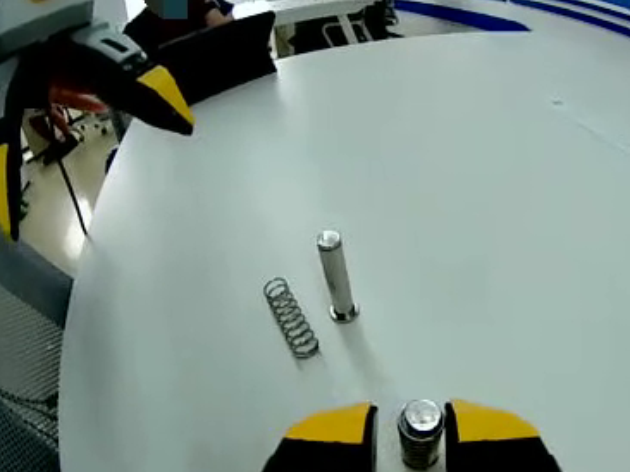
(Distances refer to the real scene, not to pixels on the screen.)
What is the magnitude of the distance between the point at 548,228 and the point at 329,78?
1.423 feet

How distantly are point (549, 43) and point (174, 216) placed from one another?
0.934 meters

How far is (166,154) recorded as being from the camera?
0.434 m

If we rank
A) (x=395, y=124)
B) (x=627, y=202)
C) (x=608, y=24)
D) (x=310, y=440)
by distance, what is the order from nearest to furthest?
(x=310, y=440) < (x=627, y=202) < (x=395, y=124) < (x=608, y=24)

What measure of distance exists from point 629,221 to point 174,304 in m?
0.353

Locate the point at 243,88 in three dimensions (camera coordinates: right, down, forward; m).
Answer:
(-0.134, -0.247, 0.585)

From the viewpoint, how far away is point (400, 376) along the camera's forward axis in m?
0.171

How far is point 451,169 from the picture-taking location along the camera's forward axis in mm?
299

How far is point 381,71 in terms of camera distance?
21.50 inches

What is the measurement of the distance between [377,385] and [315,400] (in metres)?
0.032

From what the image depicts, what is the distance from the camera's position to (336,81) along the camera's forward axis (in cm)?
52.8

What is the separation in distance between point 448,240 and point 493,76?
0.405 metres

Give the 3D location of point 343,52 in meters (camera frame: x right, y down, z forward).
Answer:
(0.041, -0.375, 0.682)

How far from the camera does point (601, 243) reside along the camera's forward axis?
0.201 m

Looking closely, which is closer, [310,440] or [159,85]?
[310,440]

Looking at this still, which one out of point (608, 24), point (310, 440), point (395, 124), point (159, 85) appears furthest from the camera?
point (608, 24)

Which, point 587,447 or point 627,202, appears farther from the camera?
point 627,202

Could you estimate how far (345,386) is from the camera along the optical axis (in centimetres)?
17.3

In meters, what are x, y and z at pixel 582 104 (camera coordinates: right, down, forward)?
(0.365, -0.193, 0.385)

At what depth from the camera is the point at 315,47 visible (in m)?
2.295

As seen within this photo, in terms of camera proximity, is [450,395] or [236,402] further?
[236,402]

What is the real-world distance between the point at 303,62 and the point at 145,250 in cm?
51.6

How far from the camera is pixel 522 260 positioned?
0.208 m
